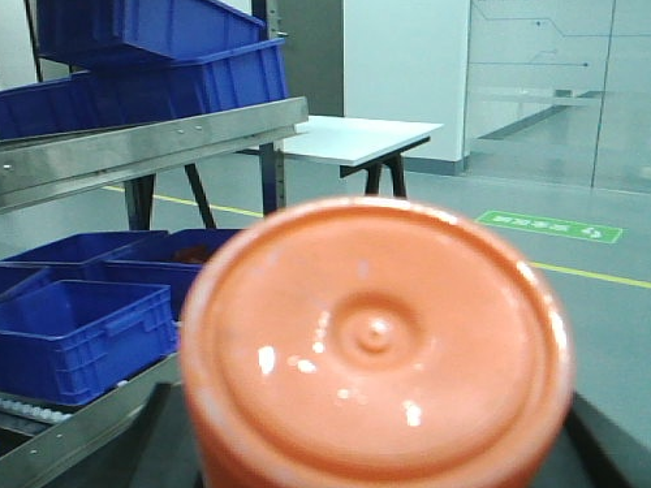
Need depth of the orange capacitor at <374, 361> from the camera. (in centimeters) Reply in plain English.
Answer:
Looks like 7.9 centimetres.
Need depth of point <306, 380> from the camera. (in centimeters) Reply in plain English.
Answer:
Looks like 7.7 centimetres.
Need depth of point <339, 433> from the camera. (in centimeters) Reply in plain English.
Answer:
Looks like 7.2 centimetres.
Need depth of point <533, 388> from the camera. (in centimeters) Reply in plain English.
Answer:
Looks like 7.6 centimetres.
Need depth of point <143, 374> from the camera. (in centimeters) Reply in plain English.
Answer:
Looks like 158.0 centimetres.
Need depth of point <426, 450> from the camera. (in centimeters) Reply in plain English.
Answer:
Looks like 7.1 centimetres.
